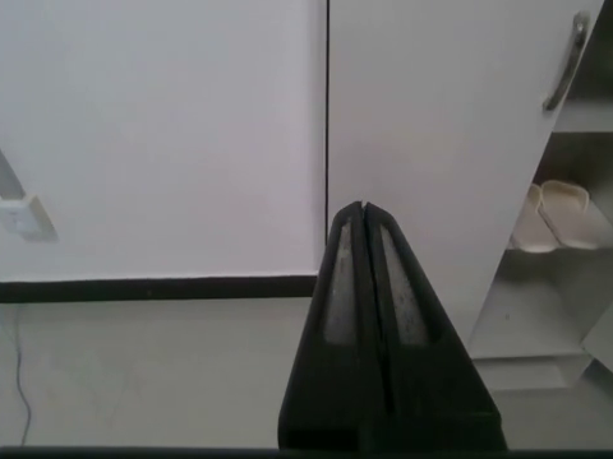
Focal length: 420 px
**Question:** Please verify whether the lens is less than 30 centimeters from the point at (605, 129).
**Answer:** no

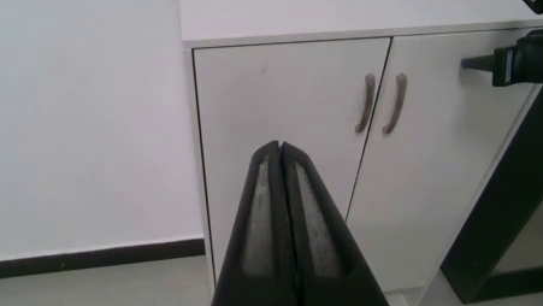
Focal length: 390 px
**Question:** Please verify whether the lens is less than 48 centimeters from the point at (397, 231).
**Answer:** no

